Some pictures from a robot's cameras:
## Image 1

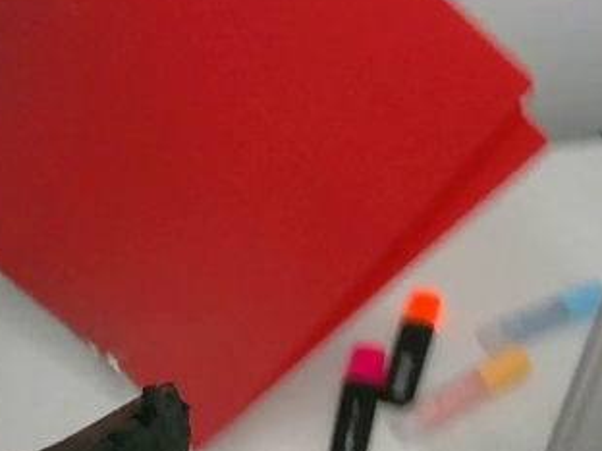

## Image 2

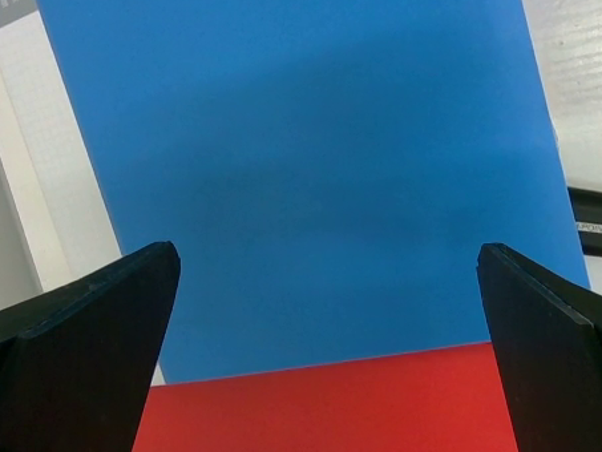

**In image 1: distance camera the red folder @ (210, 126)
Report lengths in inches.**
Estimated at 14 inches.

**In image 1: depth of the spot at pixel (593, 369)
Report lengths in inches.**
The depth is 10 inches.

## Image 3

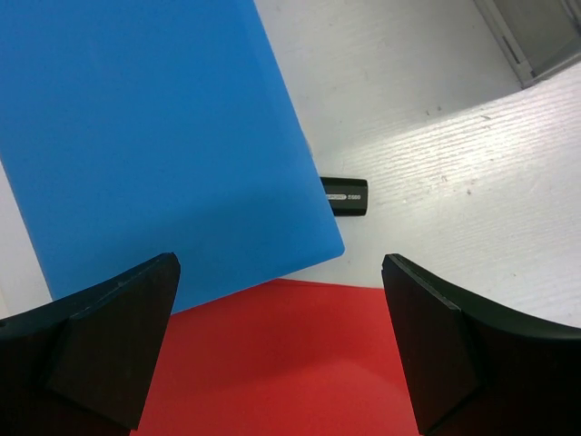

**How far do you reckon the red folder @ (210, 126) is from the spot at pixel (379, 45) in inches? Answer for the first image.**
I'd say 4 inches.

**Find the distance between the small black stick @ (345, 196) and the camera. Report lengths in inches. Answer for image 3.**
Roughly 9 inches from the viewpoint.

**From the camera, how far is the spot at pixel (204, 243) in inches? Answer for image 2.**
About 10 inches.

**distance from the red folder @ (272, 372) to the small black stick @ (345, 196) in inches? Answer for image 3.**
About 5 inches, straight-line.

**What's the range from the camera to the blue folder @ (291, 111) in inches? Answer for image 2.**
It's about 8 inches away.

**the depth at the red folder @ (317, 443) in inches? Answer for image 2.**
The depth is 10 inches.

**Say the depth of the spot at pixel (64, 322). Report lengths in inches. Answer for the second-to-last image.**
Approximately 4 inches.

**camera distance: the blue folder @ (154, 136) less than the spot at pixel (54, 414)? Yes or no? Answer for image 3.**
no

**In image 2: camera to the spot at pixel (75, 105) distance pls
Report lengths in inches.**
Somewhere near 10 inches.

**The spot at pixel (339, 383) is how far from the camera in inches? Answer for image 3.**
It's 10 inches away.

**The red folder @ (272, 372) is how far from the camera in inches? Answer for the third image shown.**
The red folder @ (272, 372) sits about 10 inches away.

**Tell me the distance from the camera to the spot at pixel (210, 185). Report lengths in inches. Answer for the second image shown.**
9 inches.

